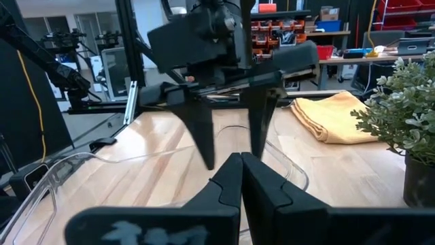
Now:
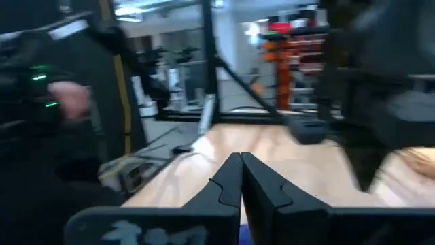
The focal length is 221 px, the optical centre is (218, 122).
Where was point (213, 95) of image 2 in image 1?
[136, 82]
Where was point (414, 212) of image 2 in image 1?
on the gripper
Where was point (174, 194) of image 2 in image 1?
[97, 191]
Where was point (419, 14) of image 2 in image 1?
moved
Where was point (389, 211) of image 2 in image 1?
on the gripper
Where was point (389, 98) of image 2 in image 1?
moved
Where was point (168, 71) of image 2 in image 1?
[91, 58]
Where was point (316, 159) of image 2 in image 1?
[240, 138]
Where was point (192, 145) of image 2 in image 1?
[115, 137]
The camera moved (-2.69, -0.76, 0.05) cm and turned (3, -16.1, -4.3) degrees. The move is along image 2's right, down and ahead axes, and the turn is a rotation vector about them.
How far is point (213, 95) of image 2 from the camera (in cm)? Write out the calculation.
Same point in image 1: (136, 82)
Lens distortion: small
Corrected for the turn = (136, 82) rotated by (-3, 16.1, 4.3) degrees = (204, 92)
Parallax in x = 204 - 213 = -9 px, too small to triangulate
Depth by eye ~ 74.5 cm
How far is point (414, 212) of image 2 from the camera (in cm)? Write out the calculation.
Same point in image 1: it moves with the camera, so can't triangulate
Depth by eye ~ 3.4 cm
